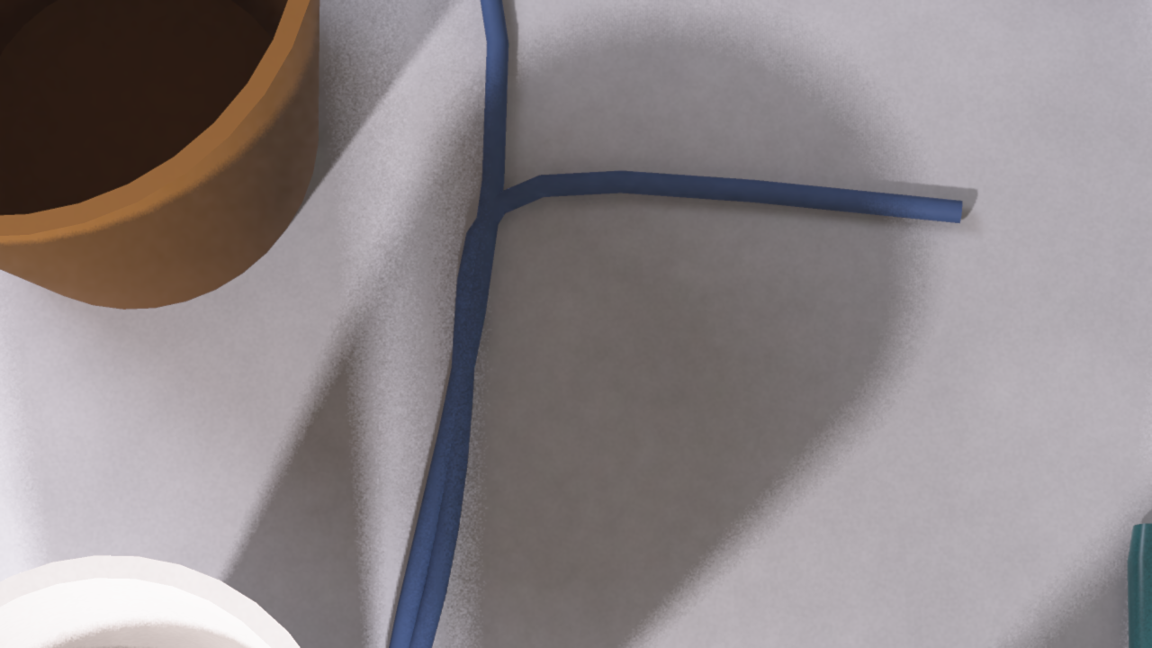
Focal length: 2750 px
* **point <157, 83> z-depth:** 48.8 cm
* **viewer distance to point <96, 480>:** 47.5 cm
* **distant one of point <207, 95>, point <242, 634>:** point <207, 95>
